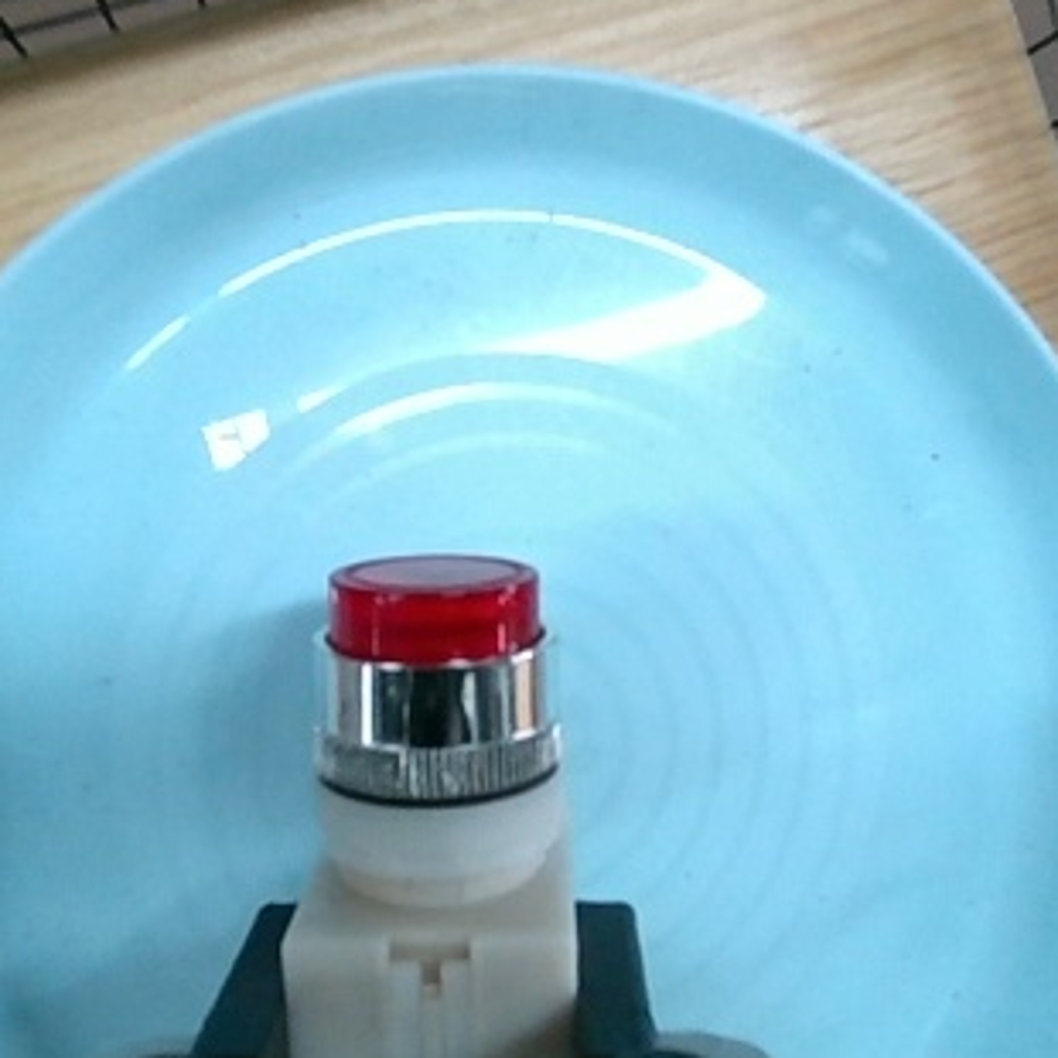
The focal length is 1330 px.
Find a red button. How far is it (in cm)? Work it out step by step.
Pixel: (438, 616)
Edge pixels: (329, 609), (540, 609)
Span in the image = 540 − 329 = 211 px
Physical span ≈ 2.3 cm
Distance = focal length × physical span ÷ span in the image = 1330 × 2.3 ÷ 211 = 14.5 cm
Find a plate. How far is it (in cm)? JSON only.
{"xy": [76, 674], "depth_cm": 18.1}
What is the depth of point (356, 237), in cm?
18.4
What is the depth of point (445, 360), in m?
0.190
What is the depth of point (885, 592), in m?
0.203
